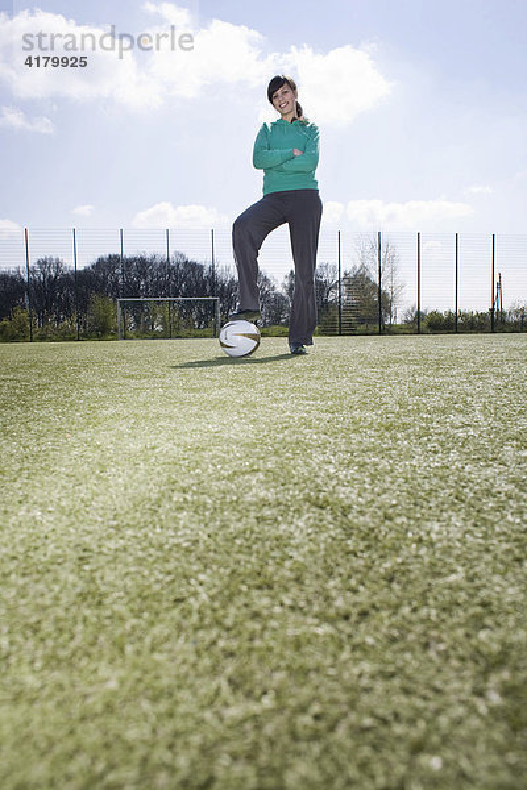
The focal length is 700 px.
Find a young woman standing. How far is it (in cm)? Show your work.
Position in the image: (282, 207)
Opposite edges: (287, 78), (290, 349)
Size in pixels = √((290 − 287)² + (349 − 78)²) = 271 px
True size ≈ 169.0 cm
Distance from the camera = focal length × true size ÷ size in pixels = 700 × 169.0 ÷ 271 = 436.5 cm
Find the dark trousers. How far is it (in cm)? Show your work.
Position in the image: (301, 248)
Opposite edges: (276, 192), (291, 342)
Size in pixels = √((291 − 276)² + (342 − 192)²) = 151 px
True size ≈ 94.3 cm
Distance from the camera = focal length × true size ÷ size in pixels = 700 × 94.3 ÷ 151 = 437.2 cm
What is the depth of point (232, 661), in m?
2.171
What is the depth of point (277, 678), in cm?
216.0
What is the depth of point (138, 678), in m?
2.159
